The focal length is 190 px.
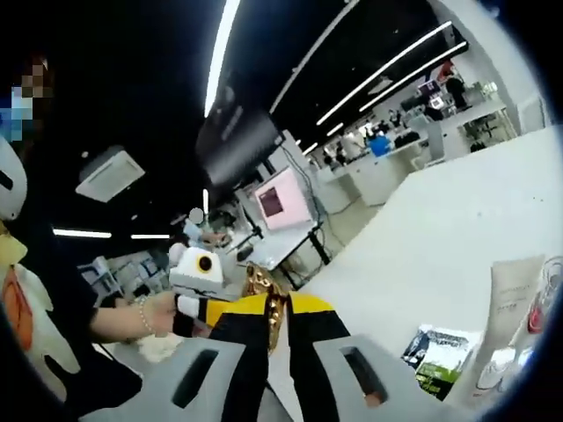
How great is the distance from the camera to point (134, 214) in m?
3.68

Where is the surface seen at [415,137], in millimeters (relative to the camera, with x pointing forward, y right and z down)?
(1758, 1745, -948)

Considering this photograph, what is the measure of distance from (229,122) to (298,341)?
74.7cm

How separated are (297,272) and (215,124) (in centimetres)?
177.2

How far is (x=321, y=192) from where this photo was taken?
3681mm

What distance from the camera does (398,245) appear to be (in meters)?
0.46

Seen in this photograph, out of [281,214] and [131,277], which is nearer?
[281,214]

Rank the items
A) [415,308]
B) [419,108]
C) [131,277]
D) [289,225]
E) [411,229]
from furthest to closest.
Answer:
[131,277] → [419,108] → [289,225] → [411,229] → [415,308]

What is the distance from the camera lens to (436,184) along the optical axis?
1.916 ft

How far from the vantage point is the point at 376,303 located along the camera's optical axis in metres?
0.33

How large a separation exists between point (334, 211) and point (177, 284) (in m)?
3.72

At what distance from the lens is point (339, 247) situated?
2313mm

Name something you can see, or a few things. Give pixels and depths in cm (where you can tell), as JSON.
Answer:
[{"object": "white tube", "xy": [512, 289]}, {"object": "pink screen", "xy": [278, 200], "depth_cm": 80.9}, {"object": "sachet", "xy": [439, 351]}, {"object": "clear container", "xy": [529, 347]}]

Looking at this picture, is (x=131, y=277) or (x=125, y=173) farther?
(x=131, y=277)

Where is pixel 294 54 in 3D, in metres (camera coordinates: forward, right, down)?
(2.060, 0.237, -2.392)

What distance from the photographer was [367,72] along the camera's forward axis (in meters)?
3.18

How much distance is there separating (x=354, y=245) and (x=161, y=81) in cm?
243.4

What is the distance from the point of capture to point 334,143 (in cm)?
492.0
